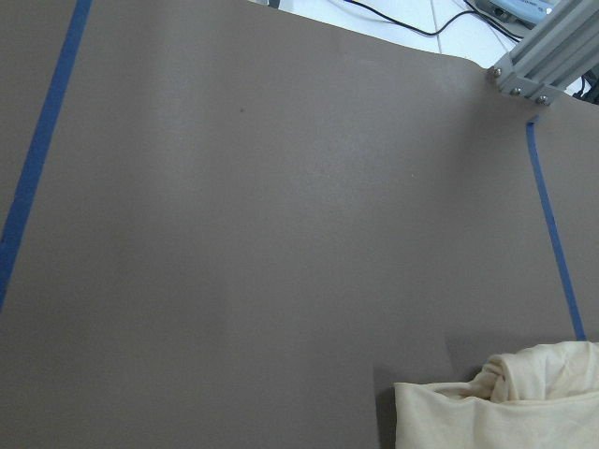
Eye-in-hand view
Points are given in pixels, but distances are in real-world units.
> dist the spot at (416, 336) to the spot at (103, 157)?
about 23.3cm
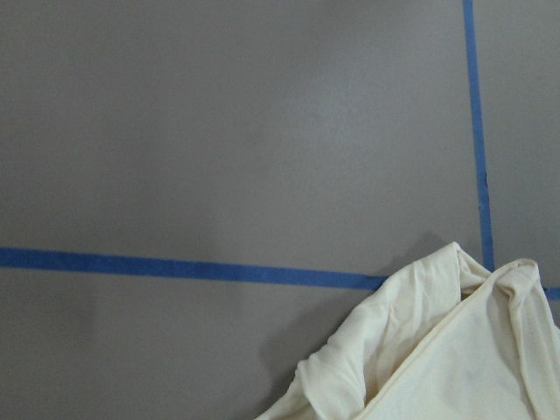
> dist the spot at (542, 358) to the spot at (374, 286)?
about 12.9cm
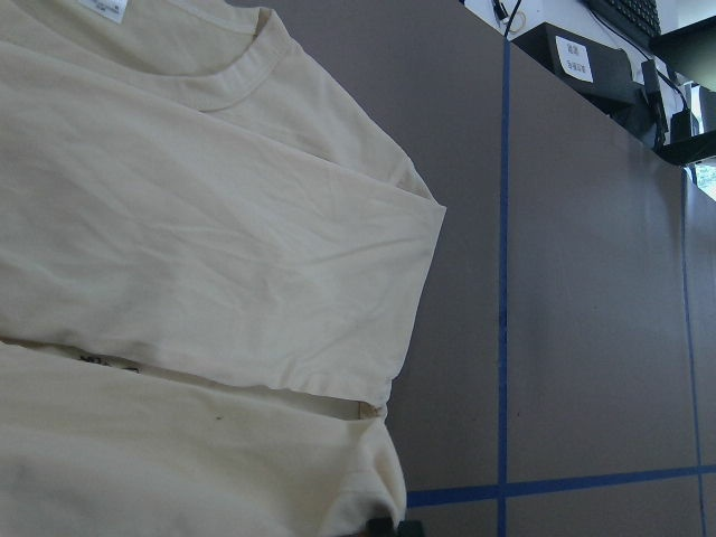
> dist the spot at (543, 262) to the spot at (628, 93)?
about 43.7cm
